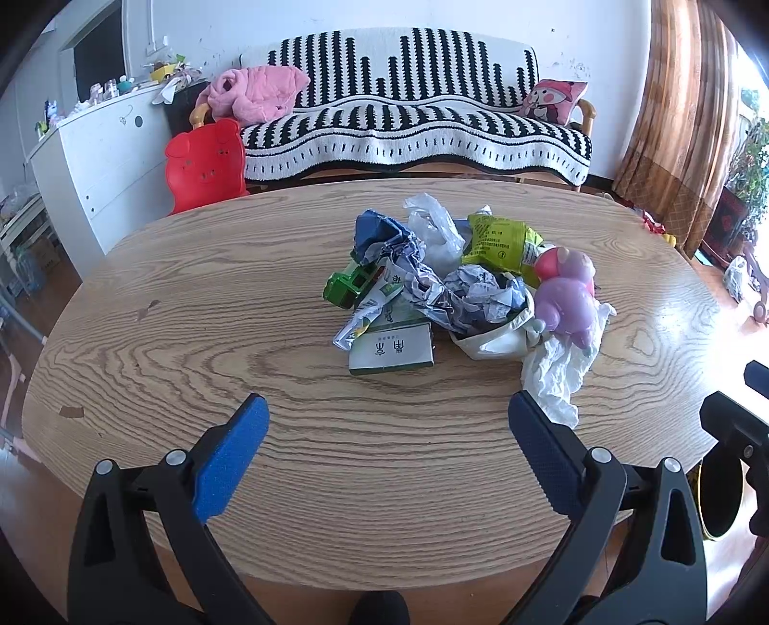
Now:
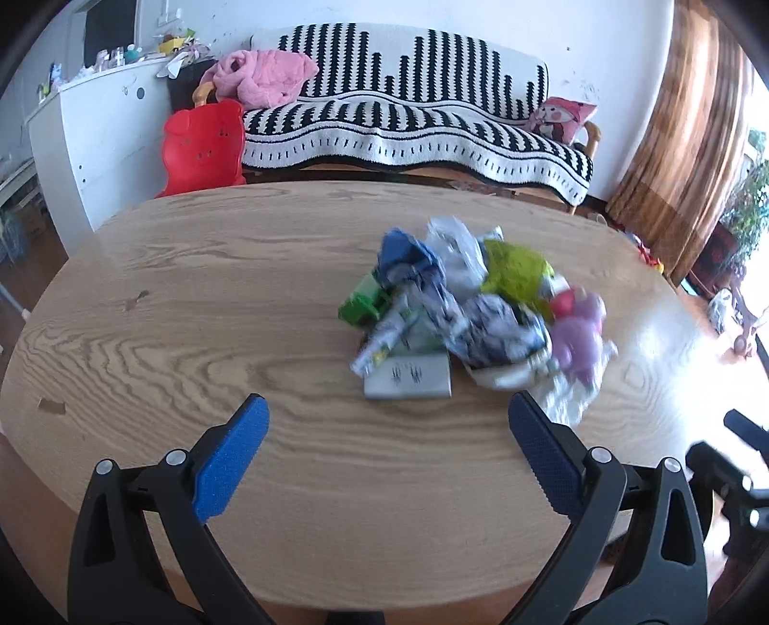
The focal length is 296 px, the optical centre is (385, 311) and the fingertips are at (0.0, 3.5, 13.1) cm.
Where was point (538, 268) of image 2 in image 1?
[520, 235]
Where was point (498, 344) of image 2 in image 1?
[477, 309]
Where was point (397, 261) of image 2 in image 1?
[371, 240]
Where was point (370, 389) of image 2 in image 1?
[354, 363]
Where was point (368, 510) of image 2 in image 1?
[361, 486]
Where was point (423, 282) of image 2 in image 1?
[396, 256]
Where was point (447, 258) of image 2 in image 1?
[429, 237]
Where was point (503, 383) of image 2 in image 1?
[490, 350]
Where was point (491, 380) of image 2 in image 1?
[478, 348]
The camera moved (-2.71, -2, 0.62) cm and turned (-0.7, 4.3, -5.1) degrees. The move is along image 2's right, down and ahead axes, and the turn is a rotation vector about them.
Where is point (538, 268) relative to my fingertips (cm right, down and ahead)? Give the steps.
Same point in image 1: (520, 235)
Lens distortion: noticeable, but triangulation still works here
Without the rotation = (520, 235) rotated by (0.7, -4.3, 5.1) degrees = (500, 245)
Shift in x = 500 - 538 = -38 px
Pixels from centre = 500 - 385 = 115 px
Depth = (focal length * move right - pixels from centre * move ahead) / shift = (296 * (-2.71) - 115 * 0.62) / (-38) = (-802.16 - 71.3) / (-38) = -873.46 / (-38) = 23.0 cm
Right of the camera ≈ 13.2 cm
Down from the camera ≈ -3.8 cm
Offset = (right, down, depth) - fingertips = (13.2, -3.8, 23.0) - (0.0, 3.5, 13.1) = (13.2, -7.3, 9.9) cm
Between the fingers? no
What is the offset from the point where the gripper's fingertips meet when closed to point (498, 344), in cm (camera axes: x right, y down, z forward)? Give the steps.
Same point in image 1: (477, 309)
Lens distortion: small
Without the rotation = (477, 309) rotated by (0.7, -4.3, 5.1) degrees = (453, 313)
Shift in x = 453 - 498 = -45 px
Pixels from centre = 453 - 385 = 68 px
Depth = (focal length * move right - pixels from centre * move ahead) / shift = (296 * (-2.71) - 68 * 0.62) / (-45) = (-802.16 - 42.16) / (-45) = -844.32 / (-45) = 18.8 cm
Right of the camera ≈ 7.6 cm
Down from the camera ≈ 2.2 cm
Offset = (right, down, depth) - fingertips = (7.6, 2.2, 18.8) - (0.0, 3.5, 13.1) = (7.6, -1.3, 5.7) cm
Between the fingers? no
